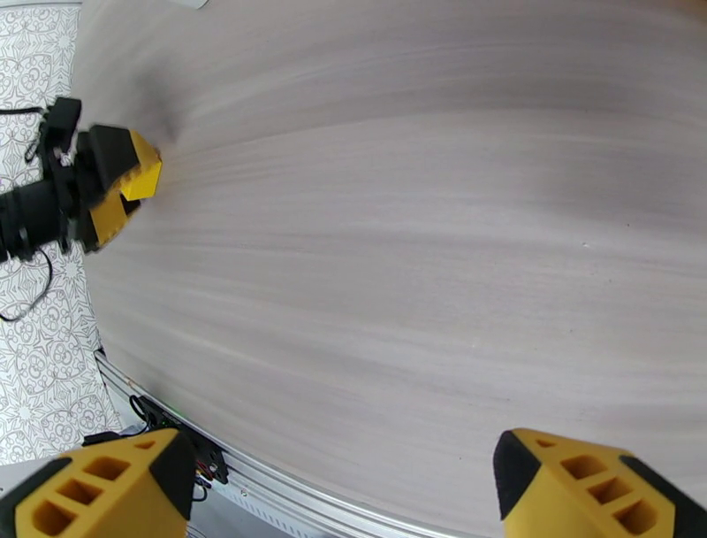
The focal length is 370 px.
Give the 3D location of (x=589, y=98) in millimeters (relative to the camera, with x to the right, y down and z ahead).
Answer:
(112, -81, 130)

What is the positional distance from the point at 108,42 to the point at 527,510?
1.884 ft

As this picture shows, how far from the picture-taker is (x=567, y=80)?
0.437 ft

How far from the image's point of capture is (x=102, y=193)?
220 mm

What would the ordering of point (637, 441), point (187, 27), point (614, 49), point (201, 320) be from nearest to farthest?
point (614, 49)
point (637, 441)
point (187, 27)
point (201, 320)

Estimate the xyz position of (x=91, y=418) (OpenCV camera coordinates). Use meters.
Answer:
(-0.540, 0.302, 0.579)

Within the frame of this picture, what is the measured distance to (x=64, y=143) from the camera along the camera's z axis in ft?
0.80

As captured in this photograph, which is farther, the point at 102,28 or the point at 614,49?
the point at 102,28

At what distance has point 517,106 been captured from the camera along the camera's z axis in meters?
0.15

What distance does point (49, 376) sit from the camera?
1.628 ft

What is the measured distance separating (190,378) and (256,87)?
306 millimetres

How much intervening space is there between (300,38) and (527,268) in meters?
0.19

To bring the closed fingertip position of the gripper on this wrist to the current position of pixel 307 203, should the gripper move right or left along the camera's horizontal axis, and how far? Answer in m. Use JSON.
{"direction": "left", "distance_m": 0.029}

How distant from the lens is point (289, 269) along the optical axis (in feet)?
0.82

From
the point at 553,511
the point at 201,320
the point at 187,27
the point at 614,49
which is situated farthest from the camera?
the point at 201,320

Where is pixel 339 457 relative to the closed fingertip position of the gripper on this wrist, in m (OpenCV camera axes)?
(-0.011, 0.102, 0.190)

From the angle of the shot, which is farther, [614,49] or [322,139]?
[322,139]

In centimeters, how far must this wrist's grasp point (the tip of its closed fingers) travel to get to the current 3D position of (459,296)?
12.4

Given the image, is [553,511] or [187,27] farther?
[187,27]

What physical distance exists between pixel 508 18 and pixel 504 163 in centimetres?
7.8

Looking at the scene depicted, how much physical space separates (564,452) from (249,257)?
241 millimetres

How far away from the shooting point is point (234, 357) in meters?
0.31

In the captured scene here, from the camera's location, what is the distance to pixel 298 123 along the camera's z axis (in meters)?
0.22

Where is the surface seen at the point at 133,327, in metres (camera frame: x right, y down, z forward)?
(-0.286, 0.073, 0.426)

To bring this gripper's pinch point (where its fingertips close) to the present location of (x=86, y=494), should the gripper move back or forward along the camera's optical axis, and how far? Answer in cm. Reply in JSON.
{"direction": "back", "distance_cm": 3.5}

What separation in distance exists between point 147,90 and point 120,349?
38.7cm

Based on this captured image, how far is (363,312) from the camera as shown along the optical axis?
0.23 metres
